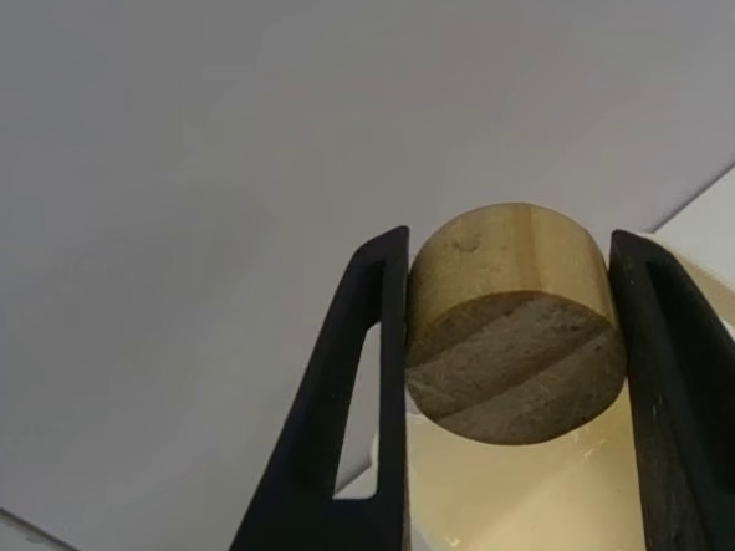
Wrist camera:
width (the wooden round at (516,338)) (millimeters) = 29
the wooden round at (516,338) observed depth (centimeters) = 11.2
